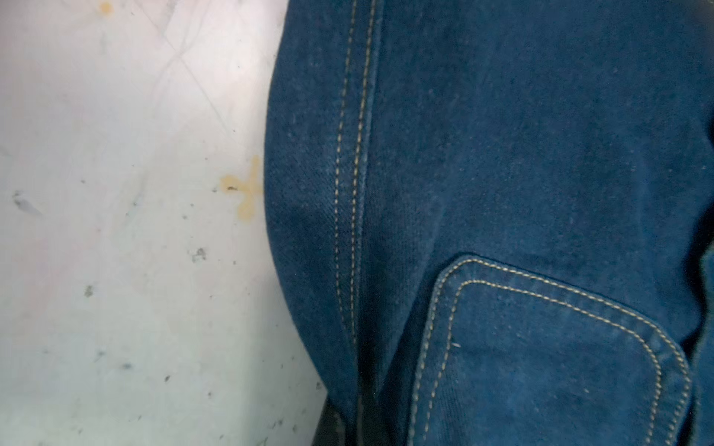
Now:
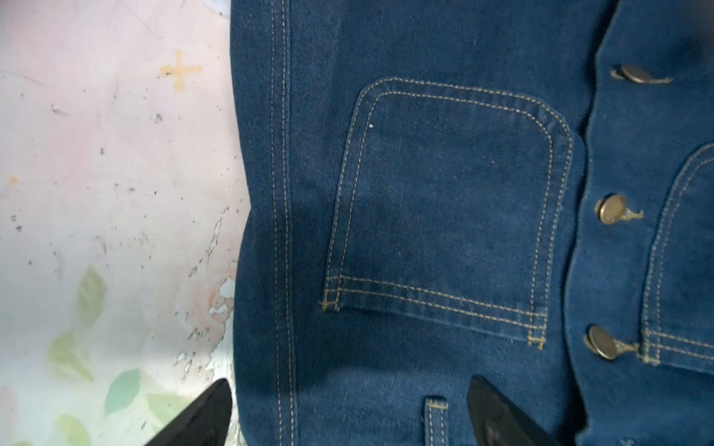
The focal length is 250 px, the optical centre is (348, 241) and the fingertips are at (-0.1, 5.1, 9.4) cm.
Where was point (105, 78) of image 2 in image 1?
[124, 170]
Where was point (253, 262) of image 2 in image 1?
out of view
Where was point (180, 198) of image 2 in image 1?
[206, 394]
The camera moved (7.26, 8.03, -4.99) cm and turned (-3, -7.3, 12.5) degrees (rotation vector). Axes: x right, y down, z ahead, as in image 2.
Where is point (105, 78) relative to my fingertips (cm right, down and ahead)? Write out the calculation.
In image 1: (124, 170)
Lens distortion: small
Without the rotation = (124, 170) rotated by (3, 7.3, -12.5) degrees = (164, 206)
Parallax in y = 206 - 78 = 128 px
Pixels from centre = 206 - 241 = -35 px
Depth = (focal length * move down - pixels from centre * move ahead) / parallax = (250 * 8.03 - (-35) * (-4.99)) / 128 = (2007.5 - 174.65) / 128 = 1832.85 / 128 = 14.3 cm
Right of the camera: about -13.9 cm
Down from the camera: about -8.8 cm
Offset = (right, down, depth) - fingertips = (-13.9, -8.8, 14.3) - (-0.1, 5.1, 9.4) = (-13.8, -13.9, 4.9) cm
Would closing now pinch that exact spot? no
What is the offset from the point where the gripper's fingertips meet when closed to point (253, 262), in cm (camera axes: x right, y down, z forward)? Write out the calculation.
In image 1: out of view, so can't triangulate
Depth by eye: about 13.9 cm
Right of the camera: about -5.3 cm
Down from the camera: about 1.0 cm
Offset = (right, down, depth) - fingertips = (-5.3, 1.0, 13.9) - (-0.1, 5.1, 9.4) = (-5.2, -4.1, 4.5) cm
Would closing now pinch that exact spot? no
